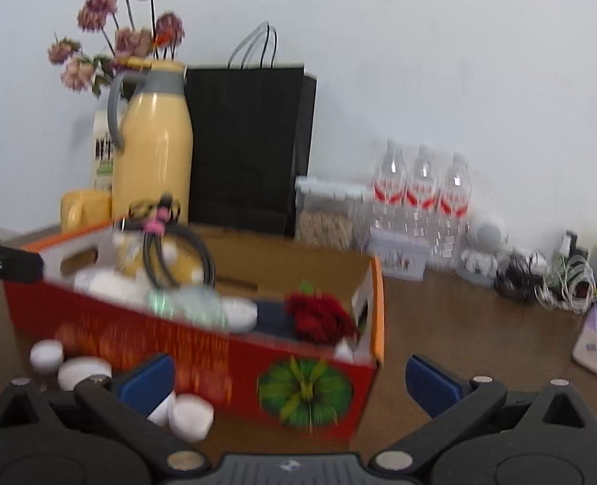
- foreground pick, pixel (413, 380) vs pixel (31, 355): Pixel (413, 380)
- depth to pixel (162, 135): 52.3 centimeters
- distance camera to pixel (490, 356): 34.3 centimeters
- deeper of pixel (161, 2) and pixel (533, 451): Pixel (161, 2)
- pixel (220, 168) depth (from camera): 64.6 centimeters
